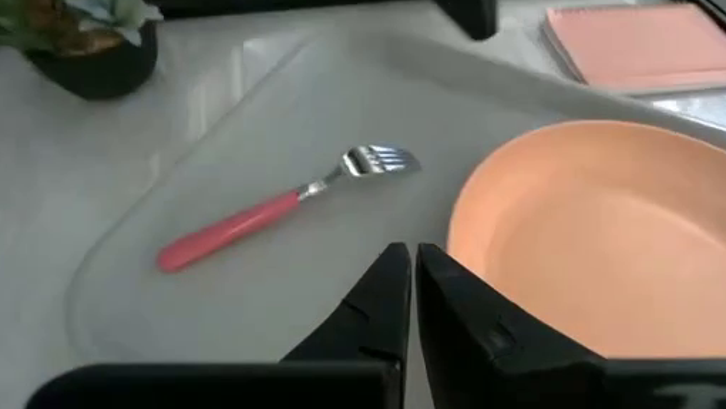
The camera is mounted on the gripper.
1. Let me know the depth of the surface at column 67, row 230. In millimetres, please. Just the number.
319
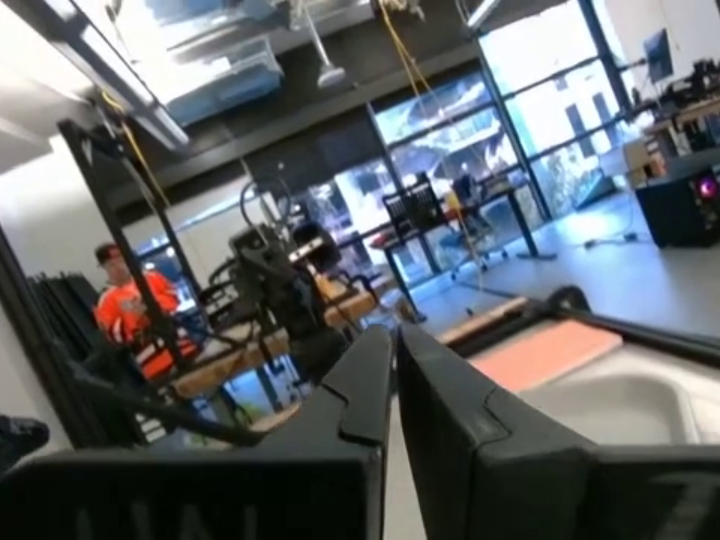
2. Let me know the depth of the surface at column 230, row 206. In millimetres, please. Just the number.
4641
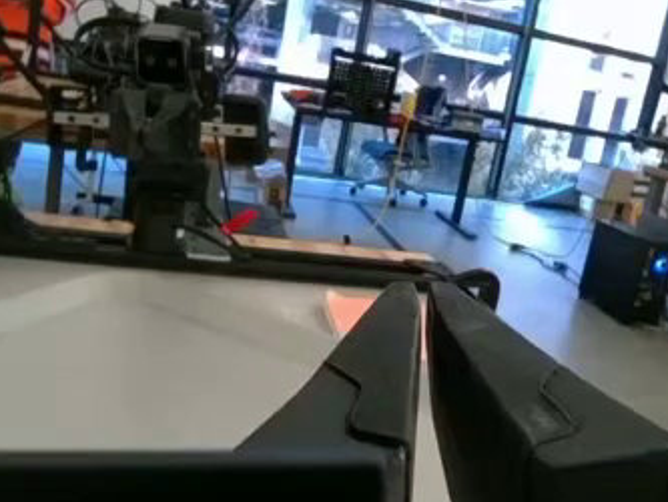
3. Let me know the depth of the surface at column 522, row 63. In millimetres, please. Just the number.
4899
